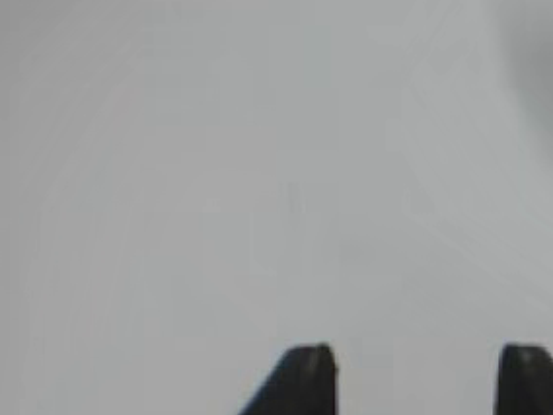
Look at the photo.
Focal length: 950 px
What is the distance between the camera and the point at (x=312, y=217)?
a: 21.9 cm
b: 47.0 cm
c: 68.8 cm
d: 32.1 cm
b
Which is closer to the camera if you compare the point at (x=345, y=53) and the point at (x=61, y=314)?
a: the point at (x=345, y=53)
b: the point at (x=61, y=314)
b
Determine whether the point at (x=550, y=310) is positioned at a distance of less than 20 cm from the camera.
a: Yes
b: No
b
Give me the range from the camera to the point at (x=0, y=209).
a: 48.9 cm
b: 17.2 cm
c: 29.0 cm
a
